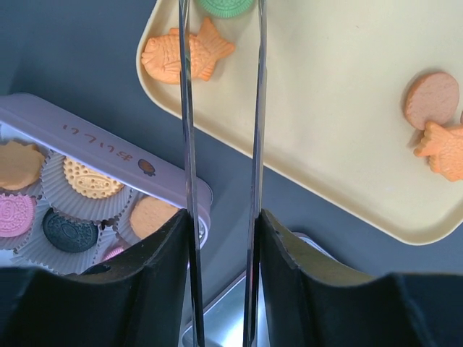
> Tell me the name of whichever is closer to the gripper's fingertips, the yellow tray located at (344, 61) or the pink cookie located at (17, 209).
the yellow tray
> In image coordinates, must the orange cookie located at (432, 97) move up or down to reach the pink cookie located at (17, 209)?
down
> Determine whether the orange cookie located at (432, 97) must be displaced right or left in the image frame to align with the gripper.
left
